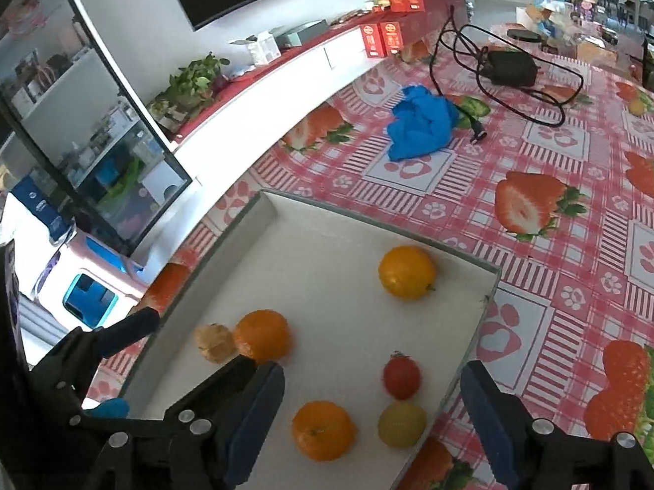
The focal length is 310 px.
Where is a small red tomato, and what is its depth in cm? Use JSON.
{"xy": [401, 378], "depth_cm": 16.8}
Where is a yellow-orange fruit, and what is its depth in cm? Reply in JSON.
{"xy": [407, 272], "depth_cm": 18.6}
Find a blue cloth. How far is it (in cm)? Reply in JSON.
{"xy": [421, 122], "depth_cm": 29.5}
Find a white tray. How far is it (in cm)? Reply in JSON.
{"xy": [294, 243], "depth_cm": 25.1}
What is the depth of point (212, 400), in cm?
11.0
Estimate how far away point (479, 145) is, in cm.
27.5
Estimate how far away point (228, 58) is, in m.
1.249
